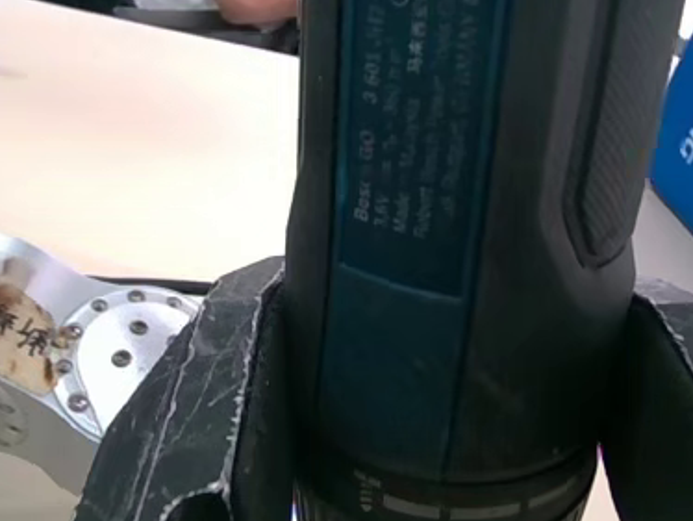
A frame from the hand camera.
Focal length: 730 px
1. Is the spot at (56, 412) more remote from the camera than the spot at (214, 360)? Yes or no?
yes
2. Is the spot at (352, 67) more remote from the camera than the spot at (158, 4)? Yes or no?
no
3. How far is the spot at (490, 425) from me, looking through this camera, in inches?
2.8 in
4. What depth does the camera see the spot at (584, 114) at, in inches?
2.3 in
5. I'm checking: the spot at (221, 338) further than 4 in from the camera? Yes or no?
no
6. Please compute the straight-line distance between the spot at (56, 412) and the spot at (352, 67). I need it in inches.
7.0 in
